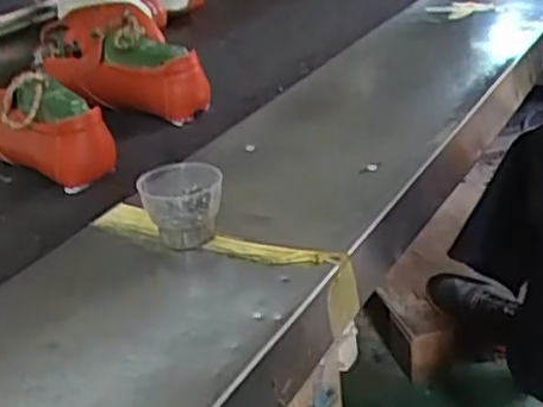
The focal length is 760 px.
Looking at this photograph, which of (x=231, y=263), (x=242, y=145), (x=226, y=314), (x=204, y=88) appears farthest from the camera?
(x=204, y=88)

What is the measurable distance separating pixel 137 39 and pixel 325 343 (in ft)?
1.700

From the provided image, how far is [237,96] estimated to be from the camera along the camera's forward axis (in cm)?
100.3

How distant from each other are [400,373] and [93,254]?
971 mm

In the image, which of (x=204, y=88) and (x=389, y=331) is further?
(x=389, y=331)

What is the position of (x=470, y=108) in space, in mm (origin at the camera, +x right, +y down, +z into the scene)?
(208, -99, 787)

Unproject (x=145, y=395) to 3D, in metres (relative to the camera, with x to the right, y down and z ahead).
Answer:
(-0.074, 0.114, 0.455)

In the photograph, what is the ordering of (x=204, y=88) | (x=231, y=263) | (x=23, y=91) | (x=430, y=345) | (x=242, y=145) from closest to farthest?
(x=231, y=263), (x=242, y=145), (x=23, y=91), (x=204, y=88), (x=430, y=345)

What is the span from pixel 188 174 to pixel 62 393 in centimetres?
21.7

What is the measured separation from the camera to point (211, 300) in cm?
53.3

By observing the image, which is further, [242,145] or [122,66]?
[122,66]

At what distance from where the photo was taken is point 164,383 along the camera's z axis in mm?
461

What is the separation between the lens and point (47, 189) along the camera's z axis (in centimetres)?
80.5

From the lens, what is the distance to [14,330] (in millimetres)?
527

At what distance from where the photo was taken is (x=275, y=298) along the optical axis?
1.697 feet

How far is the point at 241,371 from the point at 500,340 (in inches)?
41.91

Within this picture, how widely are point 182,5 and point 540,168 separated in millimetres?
707

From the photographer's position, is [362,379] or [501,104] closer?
[501,104]

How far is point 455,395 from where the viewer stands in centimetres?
139.2

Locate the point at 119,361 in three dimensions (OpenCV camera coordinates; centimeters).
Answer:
(-9.6, 10.0, 48.5)

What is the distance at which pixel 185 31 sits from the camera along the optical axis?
140.7 cm

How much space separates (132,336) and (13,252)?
9.79 inches

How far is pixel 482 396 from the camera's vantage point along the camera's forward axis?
4.539ft
